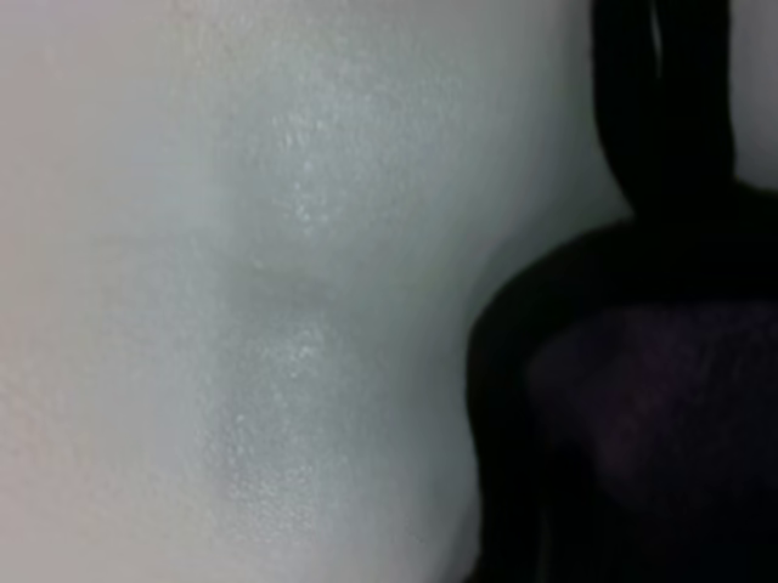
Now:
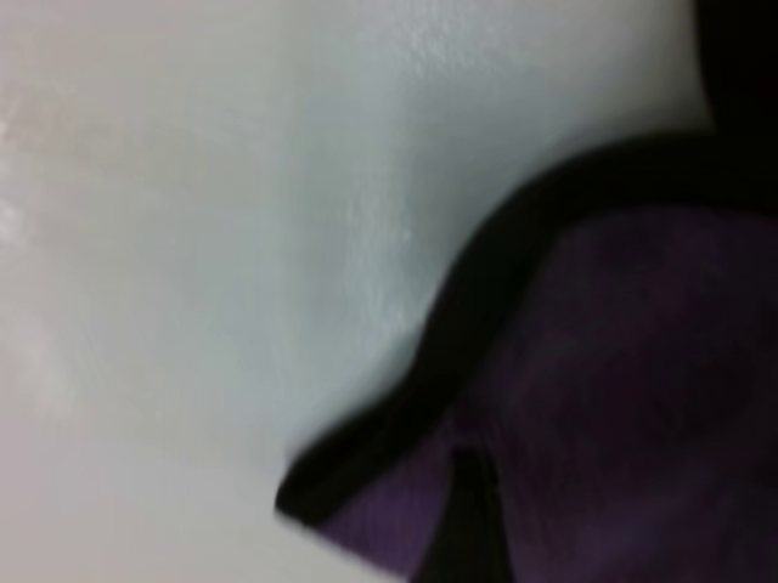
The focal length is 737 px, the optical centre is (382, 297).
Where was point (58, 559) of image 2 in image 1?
out of view
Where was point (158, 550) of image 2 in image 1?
out of view
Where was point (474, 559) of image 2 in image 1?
on the gripper
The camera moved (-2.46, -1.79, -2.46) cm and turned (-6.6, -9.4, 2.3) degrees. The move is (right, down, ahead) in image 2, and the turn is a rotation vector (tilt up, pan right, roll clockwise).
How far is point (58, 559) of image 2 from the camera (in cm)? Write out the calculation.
In image 1: out of view, so can't triangulate
Estimated depth ≈ 20.4 cm
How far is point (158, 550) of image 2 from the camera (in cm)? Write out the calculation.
In image 1: out of view, so can't triangulate
Estimated depth ≈ 19.8 cm
